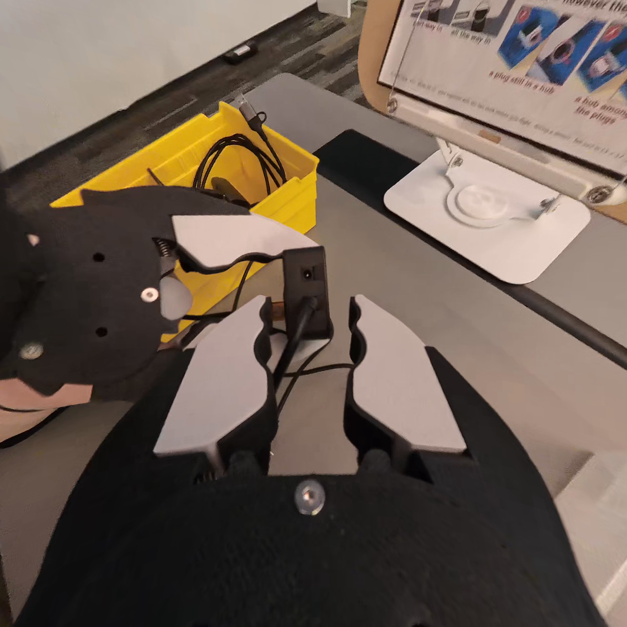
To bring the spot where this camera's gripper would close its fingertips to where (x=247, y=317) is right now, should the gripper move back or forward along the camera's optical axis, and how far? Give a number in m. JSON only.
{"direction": "back", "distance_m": 0.036}

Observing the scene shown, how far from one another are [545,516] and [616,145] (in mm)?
256

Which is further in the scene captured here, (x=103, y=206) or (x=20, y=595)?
(x=20, y=595)

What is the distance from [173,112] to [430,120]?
2554mm

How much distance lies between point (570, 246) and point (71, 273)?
18.61 inches

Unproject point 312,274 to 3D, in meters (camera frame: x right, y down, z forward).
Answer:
(0.000, -0.019, 0.125)

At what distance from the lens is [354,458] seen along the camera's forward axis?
0.846 ft

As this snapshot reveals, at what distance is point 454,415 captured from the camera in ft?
0.229

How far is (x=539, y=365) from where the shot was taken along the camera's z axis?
0.893ft

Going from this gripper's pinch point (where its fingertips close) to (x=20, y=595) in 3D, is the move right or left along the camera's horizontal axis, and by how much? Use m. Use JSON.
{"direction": "left", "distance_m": 0.271}

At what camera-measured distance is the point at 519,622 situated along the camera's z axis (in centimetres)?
3.7

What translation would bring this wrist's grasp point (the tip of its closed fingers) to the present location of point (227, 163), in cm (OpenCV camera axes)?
(-13.9, -23.8, 28.4)

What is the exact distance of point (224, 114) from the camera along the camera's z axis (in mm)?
385

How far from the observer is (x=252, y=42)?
2.263 m

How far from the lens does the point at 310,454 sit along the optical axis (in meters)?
0.264

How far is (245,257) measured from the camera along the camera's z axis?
15.0 cm

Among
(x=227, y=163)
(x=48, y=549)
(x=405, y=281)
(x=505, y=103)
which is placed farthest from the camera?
(x=227, y=163)

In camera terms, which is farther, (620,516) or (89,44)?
(89,44)

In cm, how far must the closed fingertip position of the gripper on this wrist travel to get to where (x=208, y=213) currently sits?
6.9

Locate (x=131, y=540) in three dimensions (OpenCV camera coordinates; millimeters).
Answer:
(-31, 38, 45)

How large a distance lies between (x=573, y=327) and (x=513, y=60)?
0.257 m

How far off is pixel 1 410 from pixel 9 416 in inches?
0.75

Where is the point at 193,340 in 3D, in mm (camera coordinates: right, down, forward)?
(-58, 13, 128)

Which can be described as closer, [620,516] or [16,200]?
[620,516]

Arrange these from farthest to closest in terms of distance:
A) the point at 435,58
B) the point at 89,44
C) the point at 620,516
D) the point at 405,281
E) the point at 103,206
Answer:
the point at 89,44
the point at 405,281
the point at 435,58
the point at 620,516
the point at 103,206

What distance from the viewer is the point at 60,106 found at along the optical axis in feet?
6.077

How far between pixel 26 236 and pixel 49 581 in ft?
0.352
